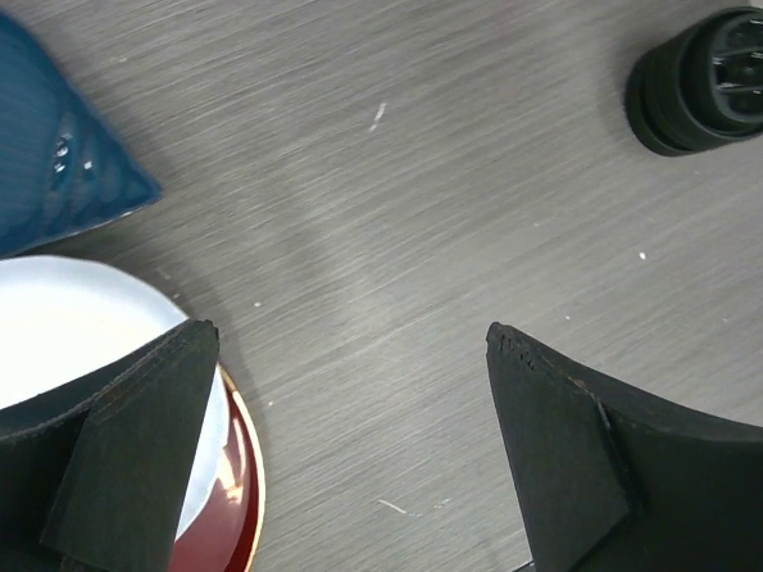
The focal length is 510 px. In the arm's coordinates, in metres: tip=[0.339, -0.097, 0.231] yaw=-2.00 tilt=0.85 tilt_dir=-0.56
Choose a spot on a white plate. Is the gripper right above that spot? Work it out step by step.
White plate: at (36, 321)
Where the gripper would land: (309, 281)
Error right in the image ≈ -0.173 m
Error up in the image ≈ -0.022 m
Image right, in the arm's axes = (cos(yaw), sin(yaw)) = (cos(-2.00), sin(-2.00)) = (-0.416, -0.909)
Image up, in the arm's axes = (-sin(yaw), cos(yaw)) = (0.909, -0.416)
Move = error right · image right + error up · image up = -0.173 · (-0.416, -0.909) + (-0.022) · (0.909, -0.416) = (0.052, 0.166) m
New position = tip + move = (0.339, -0.097) + (0.052, 0.166) = (0.391, 0.069) m
Length of the move = √(0.052² + 0.166²) = 0.174 m
Lined up (within 0.02 m)? 0.174 ≥ 0.02, so no
